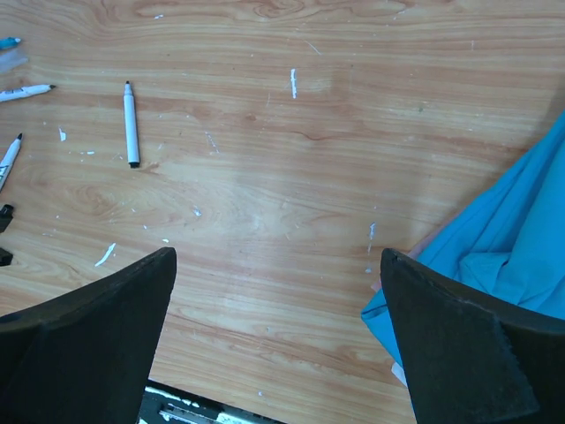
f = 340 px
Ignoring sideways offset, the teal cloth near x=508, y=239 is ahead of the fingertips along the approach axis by 0.05 m.
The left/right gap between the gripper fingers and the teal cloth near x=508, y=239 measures 0.16 m right.
